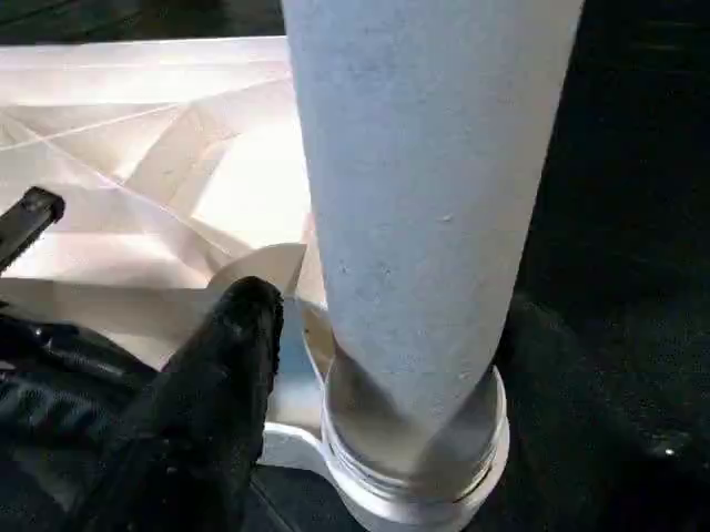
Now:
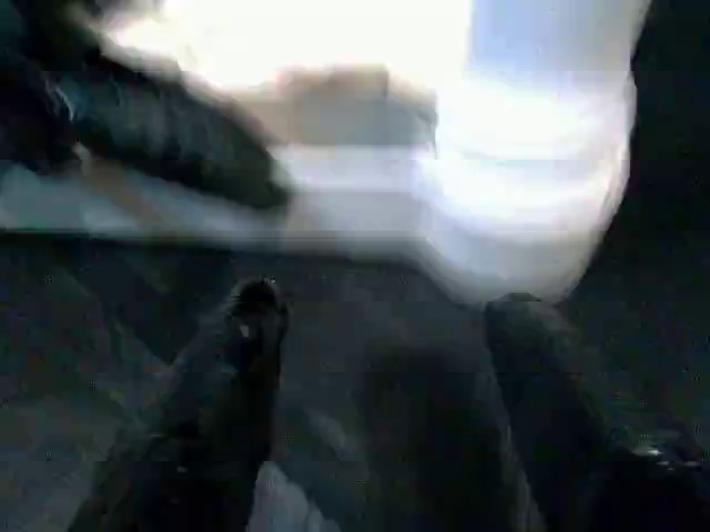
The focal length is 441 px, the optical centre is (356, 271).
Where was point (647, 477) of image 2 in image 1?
on the gripper
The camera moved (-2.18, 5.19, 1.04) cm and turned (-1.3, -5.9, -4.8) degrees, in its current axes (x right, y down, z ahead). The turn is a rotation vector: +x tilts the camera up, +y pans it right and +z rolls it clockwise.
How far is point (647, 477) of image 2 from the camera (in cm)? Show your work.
Same point in image 1: it moves with the camera, so can't triangulate
Depth ≈ 5.8 cm
